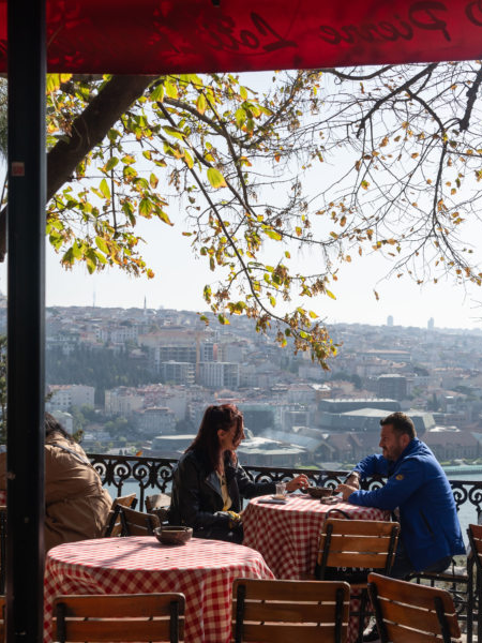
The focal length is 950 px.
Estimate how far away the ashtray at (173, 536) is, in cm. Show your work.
Edge pixels: (155, 535), (192, 535)
Physical size ≈ 19.3 cm
Apparent size = 192 − 155 = 37 px
Distance from the camera = focal length × physical size / apparent size = 950 × 19.3 / 37 = 495.5 cm
